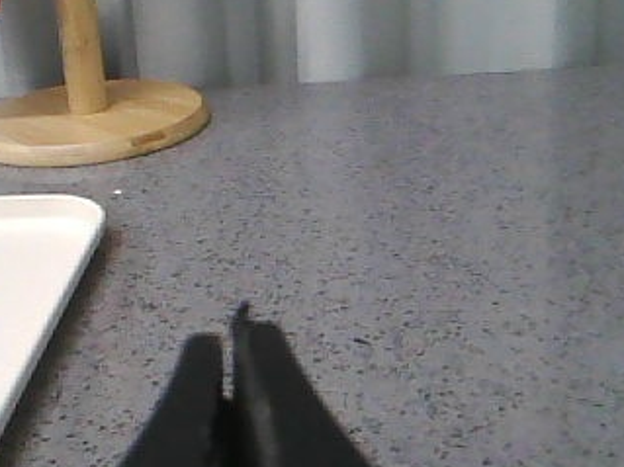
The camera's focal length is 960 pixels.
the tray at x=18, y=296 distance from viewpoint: 38.8cm
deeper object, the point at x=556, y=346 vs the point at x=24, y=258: the point at x=24, y=258
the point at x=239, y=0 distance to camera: 66.7cm
